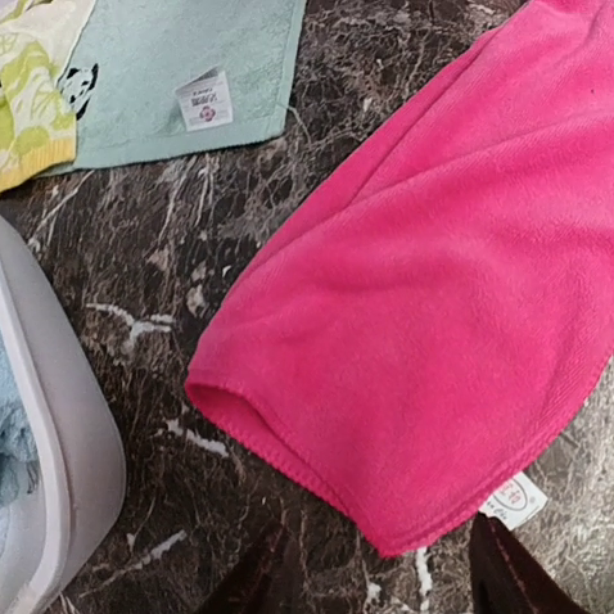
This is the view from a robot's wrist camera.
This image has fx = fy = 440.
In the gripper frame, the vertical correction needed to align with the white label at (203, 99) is 4 inches up.
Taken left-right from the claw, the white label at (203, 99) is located 4 inches left.
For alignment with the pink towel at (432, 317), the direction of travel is right.
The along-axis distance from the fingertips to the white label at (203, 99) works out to 7 inches.
